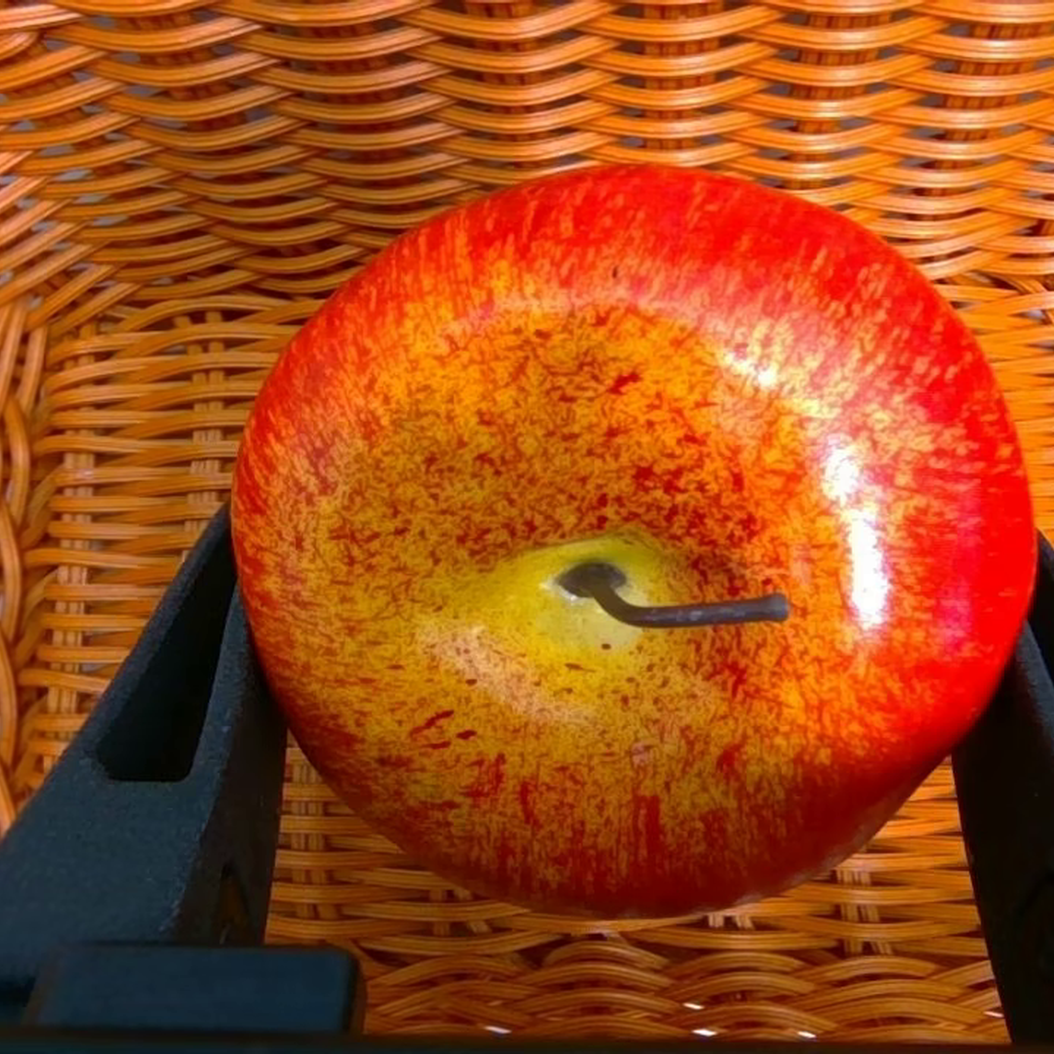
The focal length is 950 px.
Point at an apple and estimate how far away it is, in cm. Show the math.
Position in the image: (638, 543)
Opposite edges: (263, 666), (1009, 418)
Size in pixels = √((1009 − 263)² + (666 − 418)²) = 786 px
Real size ≈ 7.0 cm
Distance from the camera = focal length × real size ÷ size in pixels = 950 × 7.0 ÷ 786 = 8.5 cm
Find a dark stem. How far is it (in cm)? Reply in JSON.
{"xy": [593, 580], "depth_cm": 8.1}
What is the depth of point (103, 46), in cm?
13.1
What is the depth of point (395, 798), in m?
0.09
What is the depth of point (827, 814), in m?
0.08
